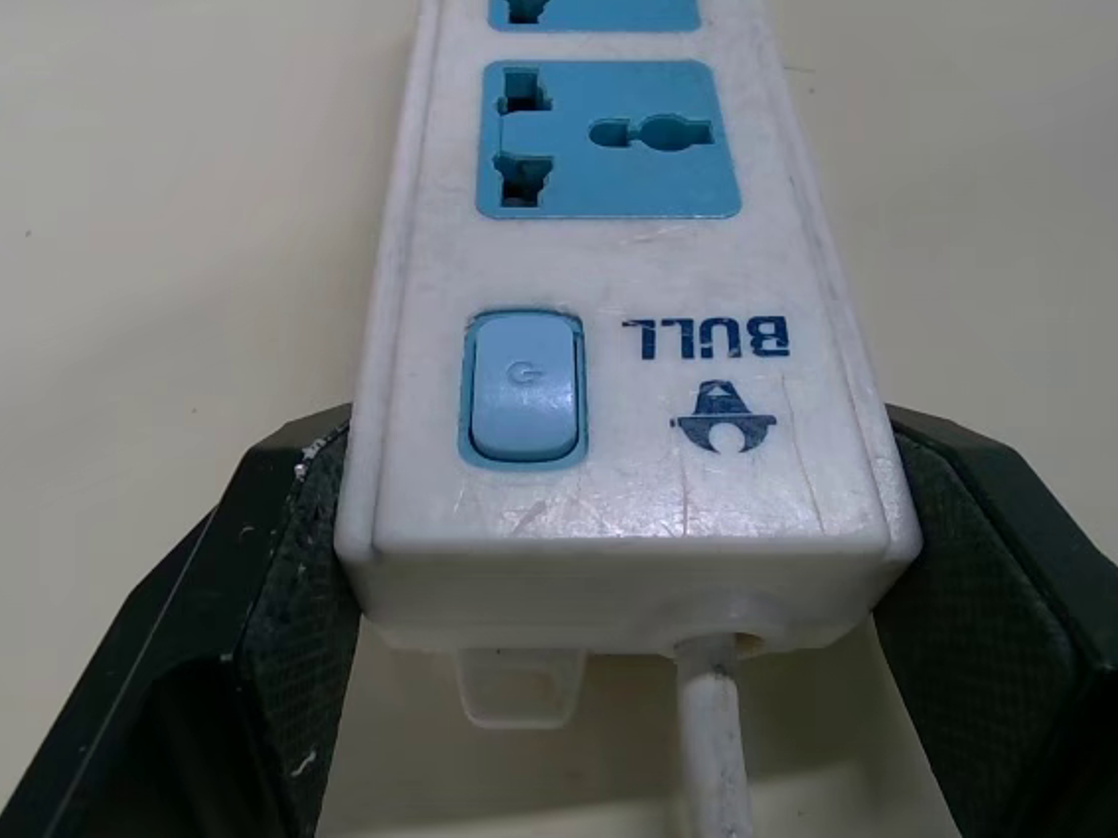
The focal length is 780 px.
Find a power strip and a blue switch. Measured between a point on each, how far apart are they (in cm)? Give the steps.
Power strip: pixel (625, 447), depth ≈ 7.8 cm
Blue switch: pixel (524, 354), depth ≈ 8.3 cm
Gap in the image plane ≈ 1.4 cm
Depth gap = 8.3 - 7.8 = 0.5 cm
Total distance = √(gap in the image plane² + depth gap²) = √(1.4² + 0.5²) = 1.5 cm
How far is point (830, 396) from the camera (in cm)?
7.8
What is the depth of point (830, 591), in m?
0.077
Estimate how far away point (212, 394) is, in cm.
12.8
